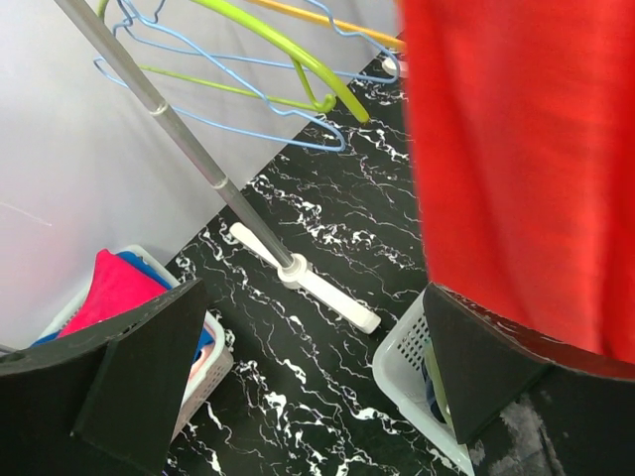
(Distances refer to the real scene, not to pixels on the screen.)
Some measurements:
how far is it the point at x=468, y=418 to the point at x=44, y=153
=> Approx. 0.688m
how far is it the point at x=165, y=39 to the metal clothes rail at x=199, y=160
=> Approx. 0.309m
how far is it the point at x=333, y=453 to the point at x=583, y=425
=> Approx. 0.525m
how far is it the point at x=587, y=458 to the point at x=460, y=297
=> Approx. 0.064m
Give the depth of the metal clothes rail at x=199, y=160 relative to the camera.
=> Approx. 0.451m
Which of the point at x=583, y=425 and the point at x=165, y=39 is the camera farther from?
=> The point at x=165, y=39
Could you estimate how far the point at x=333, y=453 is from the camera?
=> Approx. 0.519m
